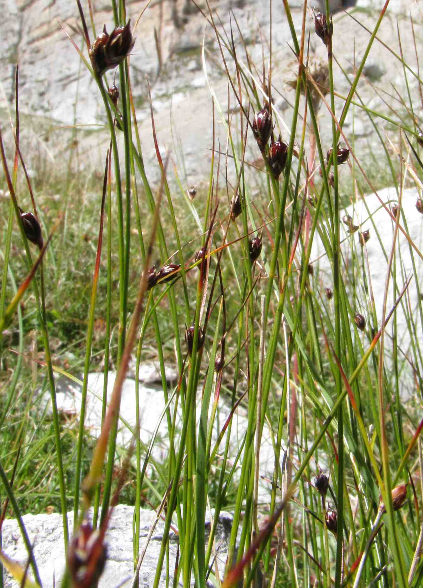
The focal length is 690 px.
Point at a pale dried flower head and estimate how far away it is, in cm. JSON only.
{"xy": [313, 73], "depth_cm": 19.3}
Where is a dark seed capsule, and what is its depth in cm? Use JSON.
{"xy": [111, 49], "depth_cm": 11.6}
